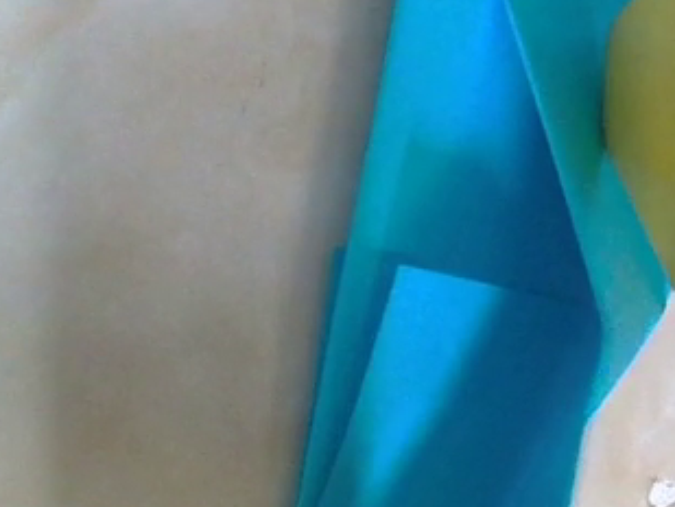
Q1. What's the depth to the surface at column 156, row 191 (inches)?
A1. That's 3.2 inches.

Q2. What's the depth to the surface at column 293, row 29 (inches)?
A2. That's 3.5 inches.

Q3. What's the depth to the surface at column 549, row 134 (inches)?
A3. That's 3.9 inches.

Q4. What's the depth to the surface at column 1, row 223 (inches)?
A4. That's 3.0 inches.

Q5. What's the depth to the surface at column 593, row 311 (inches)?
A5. That's 4.2 inches.

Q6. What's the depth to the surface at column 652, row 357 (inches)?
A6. That's 4.8 inches.

